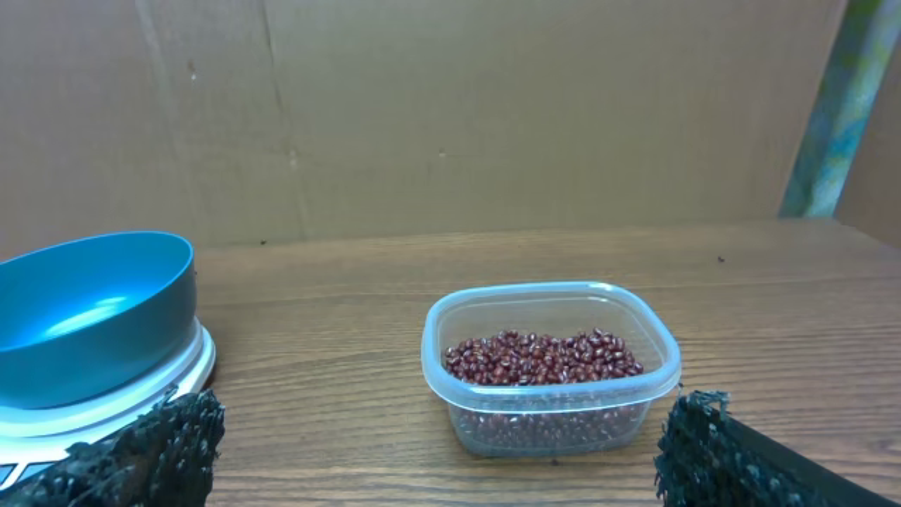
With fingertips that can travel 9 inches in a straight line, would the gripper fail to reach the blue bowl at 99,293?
Yes
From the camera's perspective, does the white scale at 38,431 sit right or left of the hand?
Left
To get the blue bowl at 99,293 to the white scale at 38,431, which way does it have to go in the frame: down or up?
Down
